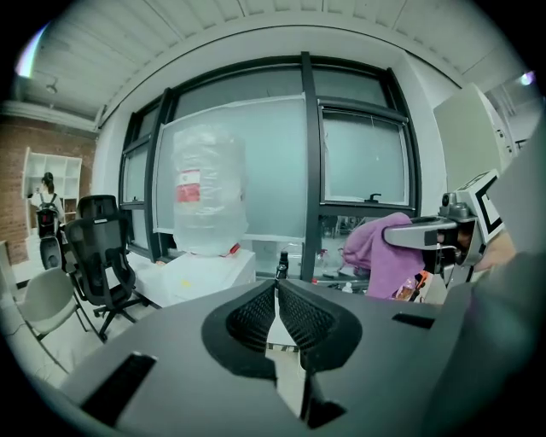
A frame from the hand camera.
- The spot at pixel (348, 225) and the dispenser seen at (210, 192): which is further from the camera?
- the spot at pixel (348, 225)
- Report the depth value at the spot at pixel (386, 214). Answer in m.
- approx. 0.784 m
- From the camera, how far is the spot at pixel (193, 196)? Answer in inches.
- approx. 13.5 in
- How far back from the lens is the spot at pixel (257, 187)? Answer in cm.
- approx. 97.7 cm
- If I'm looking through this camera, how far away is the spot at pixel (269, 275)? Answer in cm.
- approx. 109.0 cm
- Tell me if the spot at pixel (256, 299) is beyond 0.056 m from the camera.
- yes
